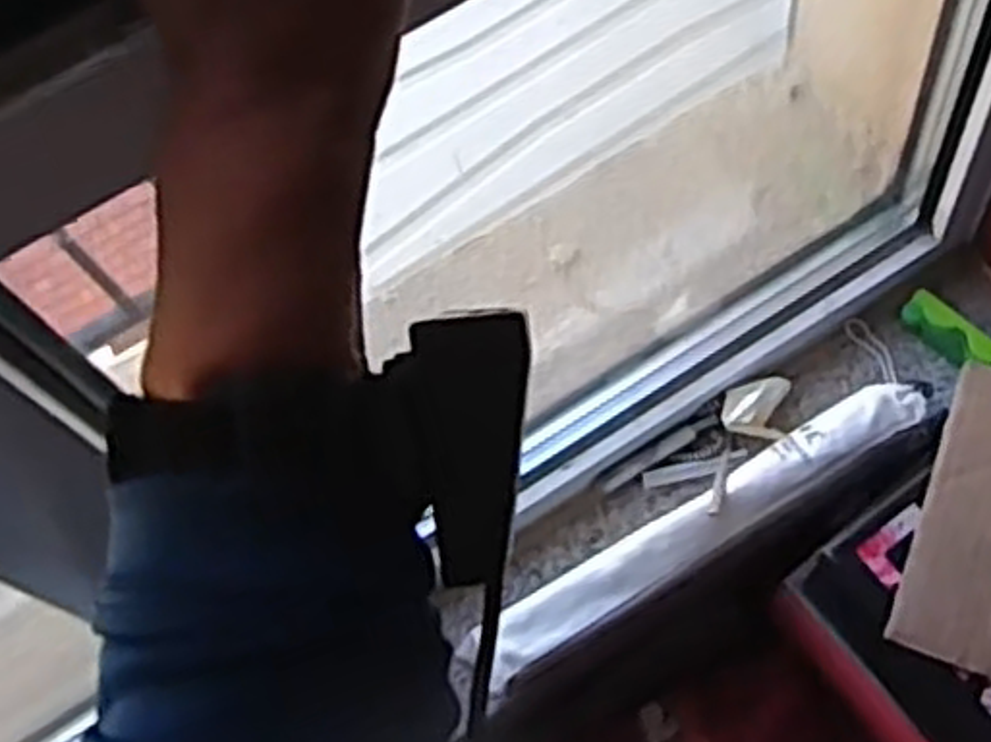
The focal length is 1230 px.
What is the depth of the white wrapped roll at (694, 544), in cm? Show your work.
Endpoints: (491, 677), (921, 387)
Actual size: about 34.8 cm
Size in pixels = sqrt((921 - 491)^2 + (677 - 387)^2) = 519 px
Distance from the camera = focal length * actual size / size in pixels = 1230 * 34.8 / 519 = 82.5 cm
